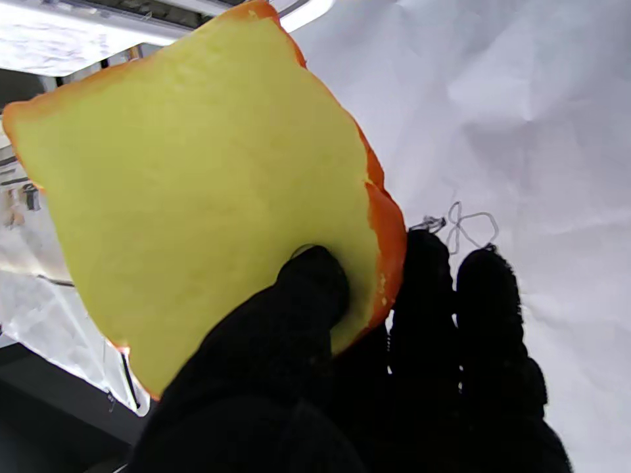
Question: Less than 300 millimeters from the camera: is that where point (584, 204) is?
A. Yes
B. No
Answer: B. No

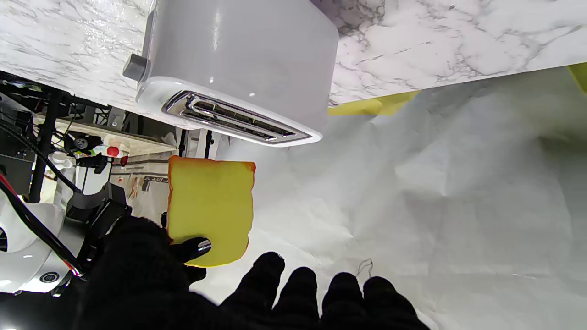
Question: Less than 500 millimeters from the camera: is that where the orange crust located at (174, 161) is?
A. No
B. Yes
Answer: B. Yes

